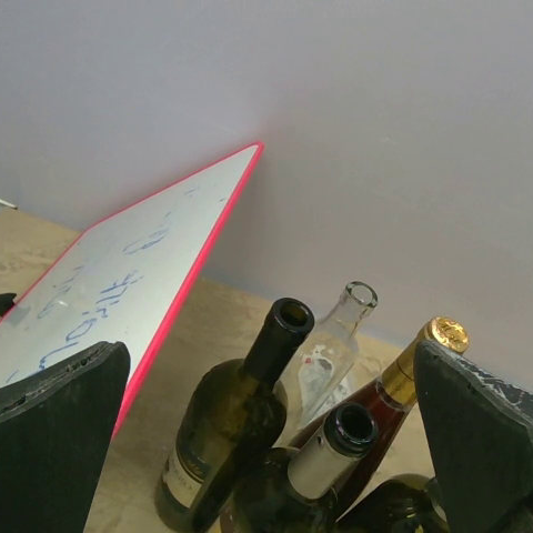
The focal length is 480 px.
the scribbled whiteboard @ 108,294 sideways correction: Left 0.147 m
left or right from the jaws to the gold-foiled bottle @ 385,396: Right
